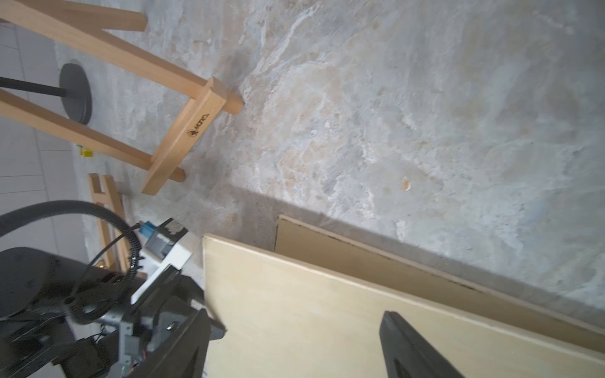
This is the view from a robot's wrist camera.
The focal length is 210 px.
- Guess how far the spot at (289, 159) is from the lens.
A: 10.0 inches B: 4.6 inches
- A
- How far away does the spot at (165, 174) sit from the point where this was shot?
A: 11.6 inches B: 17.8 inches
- A
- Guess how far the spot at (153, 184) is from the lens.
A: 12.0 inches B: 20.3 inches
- A
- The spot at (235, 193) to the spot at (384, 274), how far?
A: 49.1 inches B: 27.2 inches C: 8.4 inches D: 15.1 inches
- C
